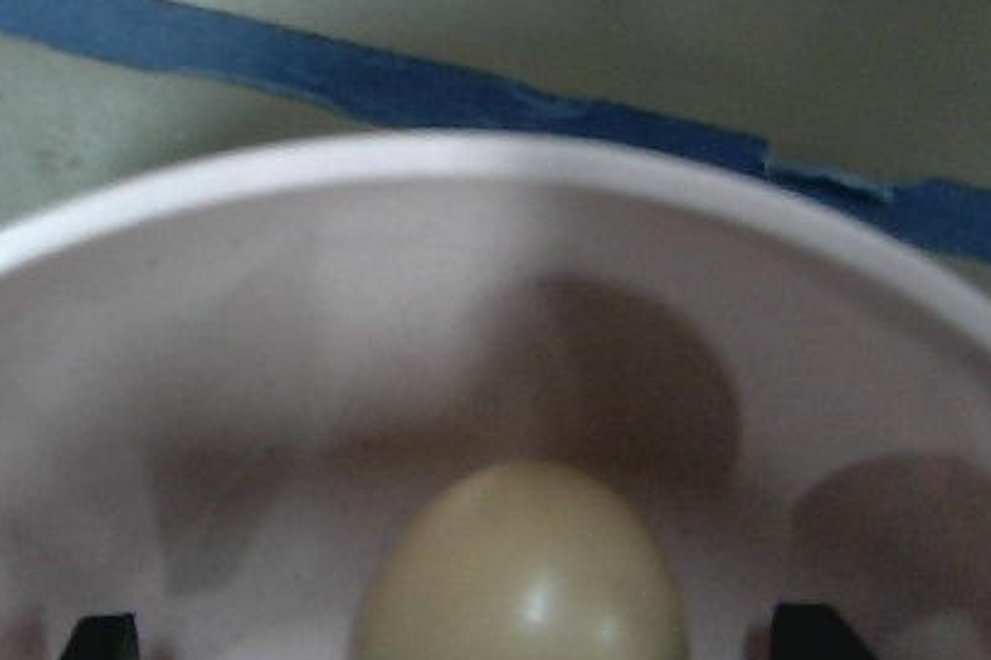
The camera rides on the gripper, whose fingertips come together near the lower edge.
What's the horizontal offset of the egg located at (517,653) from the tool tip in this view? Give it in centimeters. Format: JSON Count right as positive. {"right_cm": 0.6}
